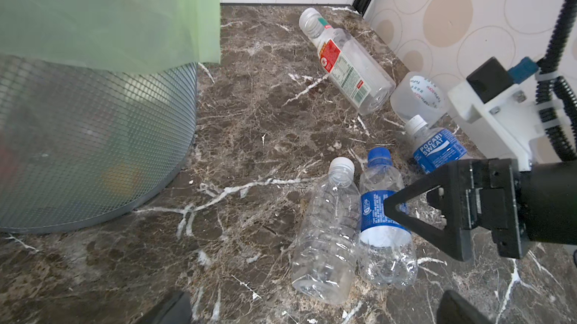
1. Does the Pocari Sweat bottle @ 386,250 come before or after the image centre in a right-to-left scan?
[A] before
[B] after
A
2. After exchanging the two side halves of this picture, would the right half contain the Pocari Sweat bottle @ 386,250?
[A] no
[B] yes
A
